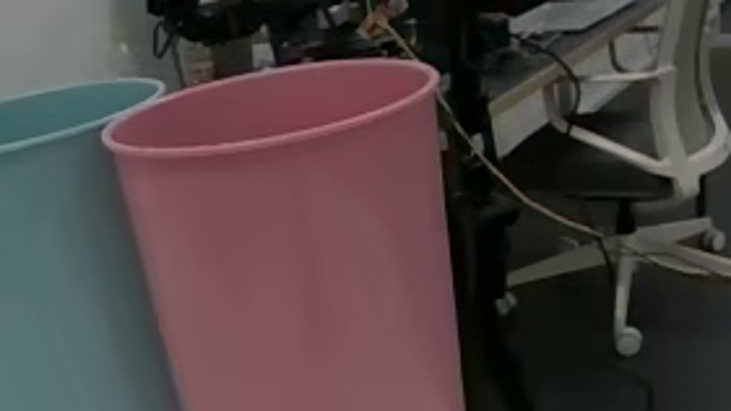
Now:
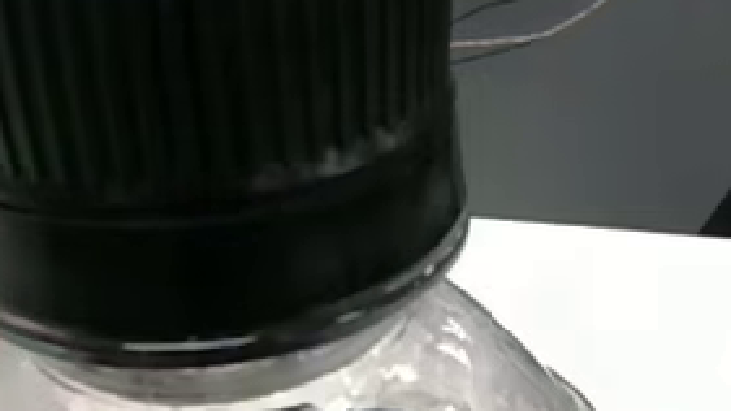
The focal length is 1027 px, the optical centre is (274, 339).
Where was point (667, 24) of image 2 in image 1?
out of view
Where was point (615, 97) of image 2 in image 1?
out of view
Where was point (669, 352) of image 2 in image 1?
out of view
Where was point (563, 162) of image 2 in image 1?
out of view
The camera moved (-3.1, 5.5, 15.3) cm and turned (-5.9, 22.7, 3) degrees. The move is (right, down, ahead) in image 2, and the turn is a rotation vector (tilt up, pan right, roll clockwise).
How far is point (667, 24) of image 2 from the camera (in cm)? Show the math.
In image 1: out of view, so can't triangulate
Depth ≈ 354.3 cm
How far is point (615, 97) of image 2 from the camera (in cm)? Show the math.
In image 1: out of view, so can't triangulate
Depth ≈ 294.4 cm
